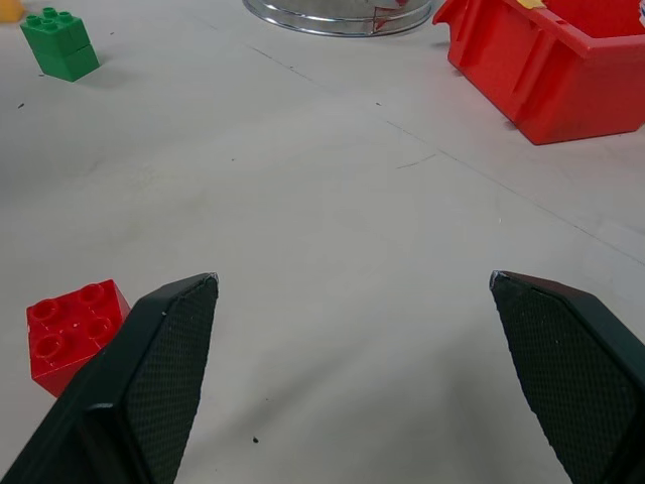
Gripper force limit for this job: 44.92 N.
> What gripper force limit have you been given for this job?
44.92 N
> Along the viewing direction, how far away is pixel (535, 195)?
The distance from the camera to pixel (535, 195) is 258 millimeters.
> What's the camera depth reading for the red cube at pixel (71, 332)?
From where the picture was taken, the red cube at pixel (71, 332) is about 136 millimeters away.
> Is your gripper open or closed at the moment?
It's open
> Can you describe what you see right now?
I see a scuffed whitish surface with a red toy brick near my left jaw, green toy bricks at the upper left, a round metal object at the top, and a red plastic bin at the upper right.
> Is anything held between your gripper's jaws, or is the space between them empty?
Empty
